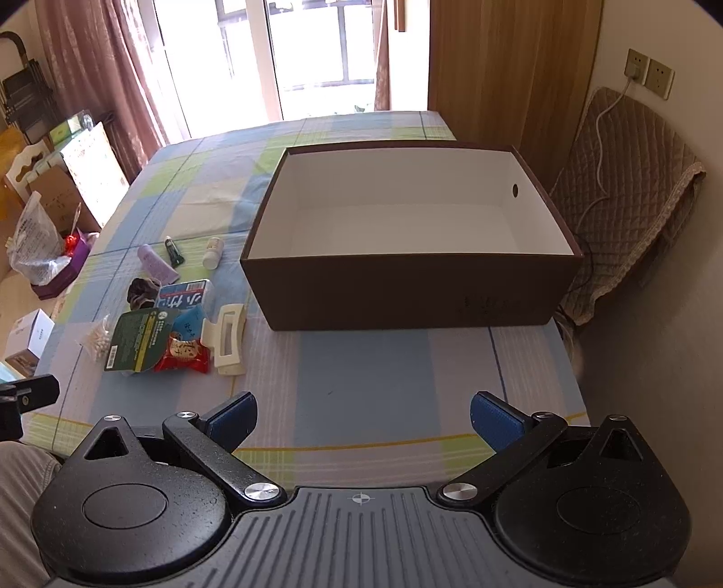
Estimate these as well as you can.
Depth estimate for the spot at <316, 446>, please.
Approximately 32 cm.
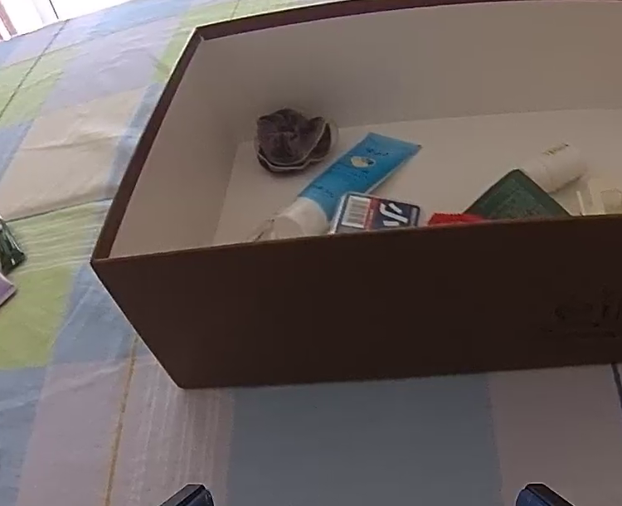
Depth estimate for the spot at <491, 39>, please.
Approximately 44 cm.
